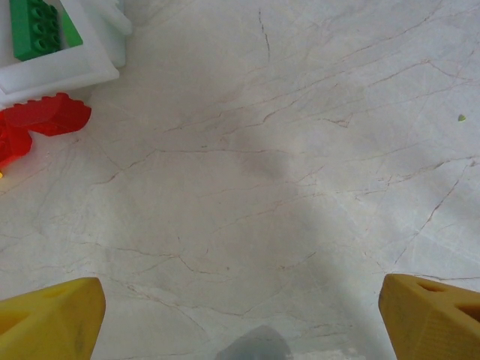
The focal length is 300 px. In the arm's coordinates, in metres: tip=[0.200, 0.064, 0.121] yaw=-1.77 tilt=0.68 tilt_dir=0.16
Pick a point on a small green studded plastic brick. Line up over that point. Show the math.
Small green studded plastic brick: pixel (35, 37)
Where the gripper would land: (286, 259)
Offset right in the picture ≈ -0.203 m
Offset up in the picture ≈ 0.188 m
Picture right, in the arm's axes = (cos(yaw), sin(yaw)) = (cos(-1.77), sin(-1.77)) = (-0.198, -0.980)
Picture up, in the arm's axes = (-sin(yaw), cos(yaw)) = (0.980, -0.198)
Move = offset right × picture right + offset up × picture up = -0.203 × (-0.198, -0.980) + 0.188 × (0.980, -0.198) = (0.224, 0.162) m
Goal = tip + move = (0.200, 0.064) + (0.224, 0.162) = (0.424, 0.226) m
Distance to move = √(0.224² + 0.162²) = 0.276 m
Lined up already (within 0.02 m)? 0.276 ≥ 0.02, so no
